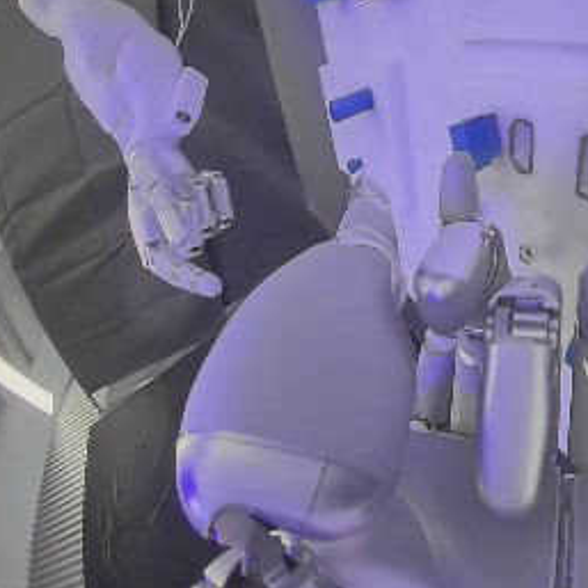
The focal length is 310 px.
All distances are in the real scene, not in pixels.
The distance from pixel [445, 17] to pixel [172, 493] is 1120 mm.
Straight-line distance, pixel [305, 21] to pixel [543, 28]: 356 mm.
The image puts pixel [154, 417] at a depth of 1164 mm.
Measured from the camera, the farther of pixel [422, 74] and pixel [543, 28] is pixel [422, 74].
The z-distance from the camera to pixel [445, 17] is 130 mm.
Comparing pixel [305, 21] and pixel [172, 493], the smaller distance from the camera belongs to pixel [305, 21].
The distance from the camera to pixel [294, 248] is 1381 mm.
